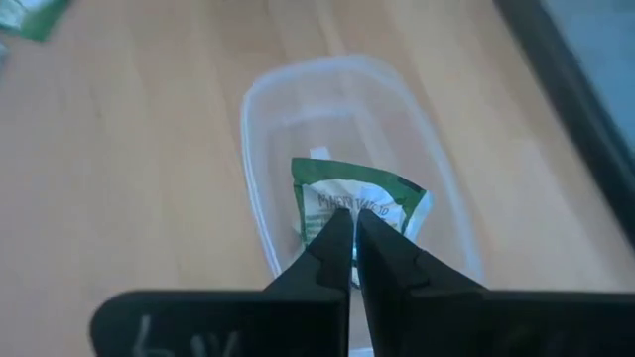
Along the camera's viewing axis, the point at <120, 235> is 6.8 inches out.
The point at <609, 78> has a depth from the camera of 9.8 inches.
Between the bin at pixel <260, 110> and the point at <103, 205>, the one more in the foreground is the point at <103, 205>.
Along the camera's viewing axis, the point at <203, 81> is 8.2 inches out.
